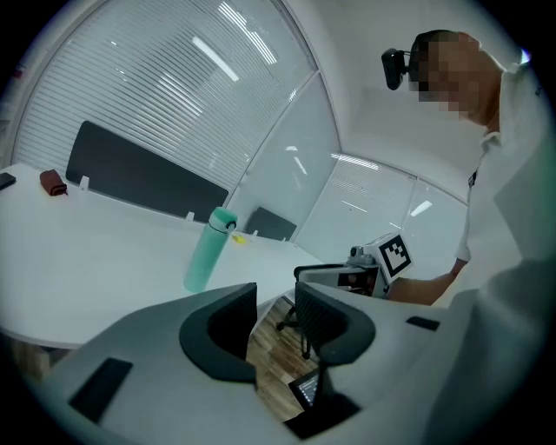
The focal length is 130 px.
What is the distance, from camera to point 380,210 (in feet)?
4.647

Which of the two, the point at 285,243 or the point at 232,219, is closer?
the point at 232,219

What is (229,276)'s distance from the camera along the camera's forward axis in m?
0.432

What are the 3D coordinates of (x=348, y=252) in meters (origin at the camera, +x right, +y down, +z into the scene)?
(0.901, 0.404, 1.519)

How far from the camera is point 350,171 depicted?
5.578 ft

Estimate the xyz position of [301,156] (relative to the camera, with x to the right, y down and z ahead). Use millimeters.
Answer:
(233, -620, 1171)

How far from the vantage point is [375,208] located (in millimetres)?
1450

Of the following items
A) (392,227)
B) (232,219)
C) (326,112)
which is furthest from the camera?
(392,227)

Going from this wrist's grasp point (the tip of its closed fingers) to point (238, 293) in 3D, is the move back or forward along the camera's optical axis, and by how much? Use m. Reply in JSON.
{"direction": "back", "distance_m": 0.023}

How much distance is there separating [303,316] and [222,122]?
2.699 feet

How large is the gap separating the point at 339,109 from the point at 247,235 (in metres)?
1.831

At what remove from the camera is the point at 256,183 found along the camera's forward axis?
3.058 ft

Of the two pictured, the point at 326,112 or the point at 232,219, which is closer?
the point at 232,219

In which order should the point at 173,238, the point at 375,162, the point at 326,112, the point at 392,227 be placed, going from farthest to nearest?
the point at 375,162 → the point at 392,227 → the point at 326,112 → the point at 173,238

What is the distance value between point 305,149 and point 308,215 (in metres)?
0.930

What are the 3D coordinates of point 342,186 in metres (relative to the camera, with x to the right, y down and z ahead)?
(0.924, -0.487, 1.720)

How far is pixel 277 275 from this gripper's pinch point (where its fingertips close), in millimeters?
587

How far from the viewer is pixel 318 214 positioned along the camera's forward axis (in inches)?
71.35

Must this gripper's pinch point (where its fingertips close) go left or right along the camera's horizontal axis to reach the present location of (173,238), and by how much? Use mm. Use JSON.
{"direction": "left", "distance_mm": 409}

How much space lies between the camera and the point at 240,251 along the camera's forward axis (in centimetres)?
68.4

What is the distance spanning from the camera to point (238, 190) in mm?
833

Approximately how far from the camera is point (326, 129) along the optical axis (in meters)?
1.270

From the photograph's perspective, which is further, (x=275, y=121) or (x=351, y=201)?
(x=351, y=201)

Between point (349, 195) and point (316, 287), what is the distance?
186.3cm

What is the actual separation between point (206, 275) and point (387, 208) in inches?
75.84

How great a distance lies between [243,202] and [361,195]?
5.008 ft

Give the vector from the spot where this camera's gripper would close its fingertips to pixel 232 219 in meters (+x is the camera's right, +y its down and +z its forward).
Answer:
(-0.104, -0.056, 0.161)
